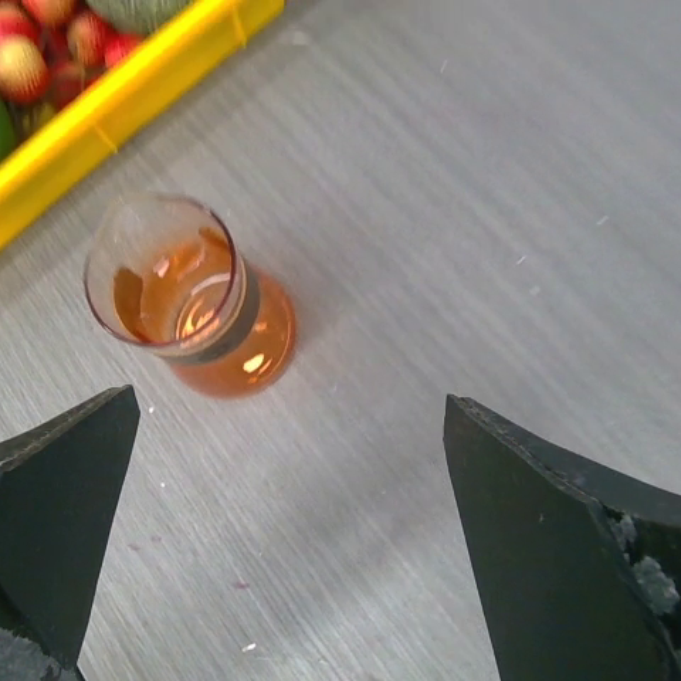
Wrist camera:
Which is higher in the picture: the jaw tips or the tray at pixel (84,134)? the tray at pixel (84,134)
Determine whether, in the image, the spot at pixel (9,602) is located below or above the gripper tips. below
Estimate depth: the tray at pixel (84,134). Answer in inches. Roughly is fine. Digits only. 15
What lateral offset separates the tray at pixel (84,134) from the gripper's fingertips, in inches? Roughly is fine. left by 6
